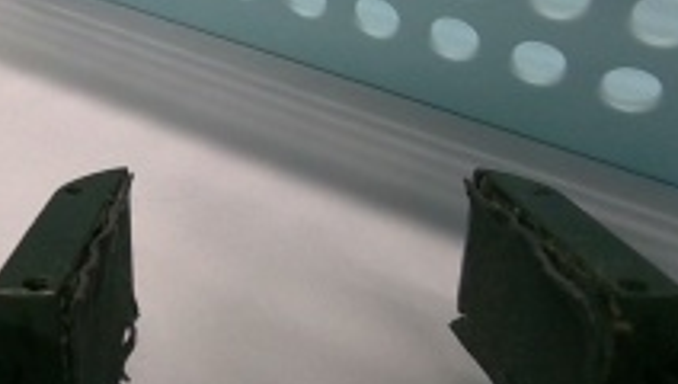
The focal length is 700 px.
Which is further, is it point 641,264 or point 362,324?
point 362,324

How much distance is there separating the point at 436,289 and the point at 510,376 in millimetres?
36

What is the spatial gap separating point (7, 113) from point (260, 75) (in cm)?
5.9

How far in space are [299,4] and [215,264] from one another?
0.05 m

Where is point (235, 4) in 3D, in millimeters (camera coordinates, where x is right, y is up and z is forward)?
(-23, 40, 147)

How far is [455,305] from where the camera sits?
12.5 cm

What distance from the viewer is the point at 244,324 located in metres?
0.12

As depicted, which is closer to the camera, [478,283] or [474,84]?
[478,283]

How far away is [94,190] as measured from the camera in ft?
0.29

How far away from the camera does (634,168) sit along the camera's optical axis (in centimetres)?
13.6

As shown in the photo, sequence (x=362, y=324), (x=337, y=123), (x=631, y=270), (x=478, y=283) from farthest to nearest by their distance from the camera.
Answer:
1. (x=337, y=123)
2. (x=362, y=324)
3. (x=478, y=283)
4. (x=631, y=270)

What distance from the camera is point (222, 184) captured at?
14.0 centimetres

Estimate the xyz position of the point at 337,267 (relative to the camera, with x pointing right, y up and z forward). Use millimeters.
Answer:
(-1, -14, 129)

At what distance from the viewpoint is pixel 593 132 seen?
0.13 m

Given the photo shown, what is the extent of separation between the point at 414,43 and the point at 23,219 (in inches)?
3.34

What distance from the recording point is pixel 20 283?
0.07m

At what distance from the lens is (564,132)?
0.14 meters

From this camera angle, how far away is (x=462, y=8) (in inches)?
4.82

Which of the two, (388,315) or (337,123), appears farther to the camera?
(337,123)

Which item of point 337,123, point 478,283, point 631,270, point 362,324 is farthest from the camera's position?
point 337,123

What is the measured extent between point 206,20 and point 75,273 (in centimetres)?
9.7

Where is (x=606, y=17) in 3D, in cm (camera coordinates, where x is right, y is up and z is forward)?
(4.0, 2.7, 11.2)
